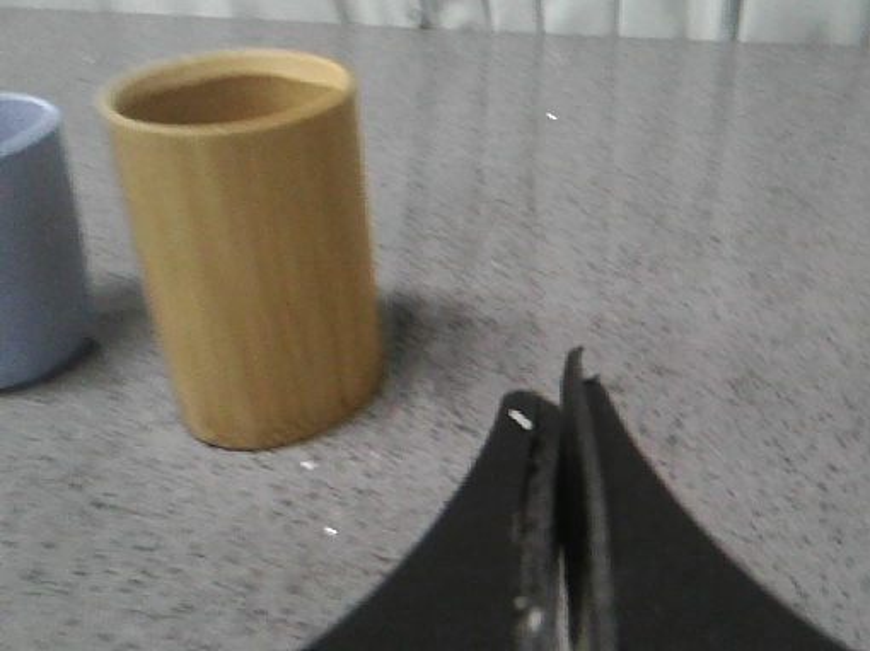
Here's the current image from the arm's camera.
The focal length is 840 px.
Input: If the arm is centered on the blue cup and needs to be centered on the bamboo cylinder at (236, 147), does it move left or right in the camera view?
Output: right
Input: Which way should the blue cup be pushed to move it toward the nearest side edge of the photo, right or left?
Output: left
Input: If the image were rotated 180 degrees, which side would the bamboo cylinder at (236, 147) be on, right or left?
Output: right
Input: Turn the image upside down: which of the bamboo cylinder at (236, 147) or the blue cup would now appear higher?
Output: the blue cup
